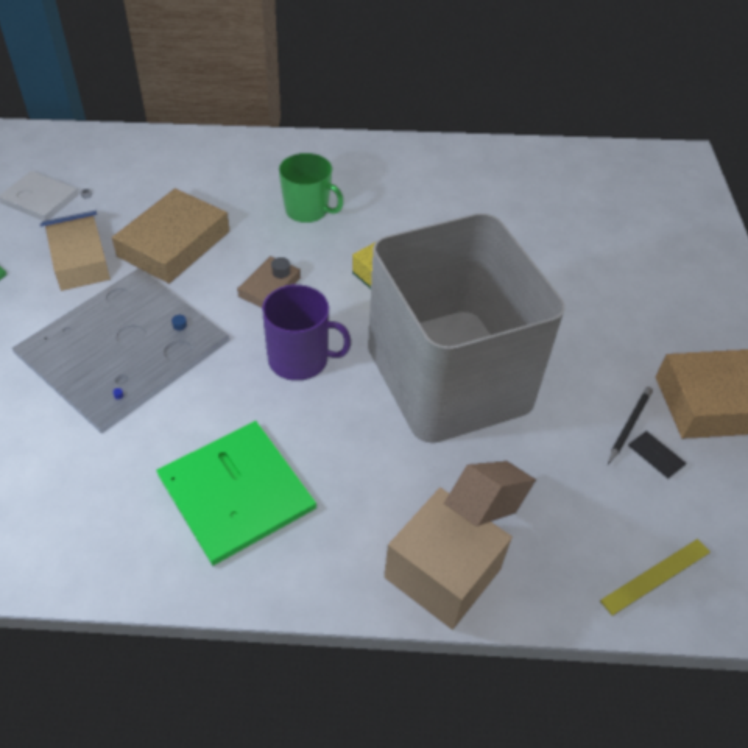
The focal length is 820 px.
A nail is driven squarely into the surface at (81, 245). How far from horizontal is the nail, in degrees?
90 degrees
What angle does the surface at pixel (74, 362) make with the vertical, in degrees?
90 degrees
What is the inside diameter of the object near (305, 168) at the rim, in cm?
8 centimetres
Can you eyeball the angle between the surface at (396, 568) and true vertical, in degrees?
0 degrees
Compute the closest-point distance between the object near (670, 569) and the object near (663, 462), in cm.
8 centimetres
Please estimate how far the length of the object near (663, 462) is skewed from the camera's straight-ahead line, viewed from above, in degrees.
42 degrees
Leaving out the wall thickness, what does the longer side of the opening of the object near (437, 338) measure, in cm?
19 centimetres
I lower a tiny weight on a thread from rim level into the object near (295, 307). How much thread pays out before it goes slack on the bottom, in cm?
9 centimetres
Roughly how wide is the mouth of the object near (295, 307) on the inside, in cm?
8 centimetres
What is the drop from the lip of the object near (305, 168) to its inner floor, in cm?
7 centimetres
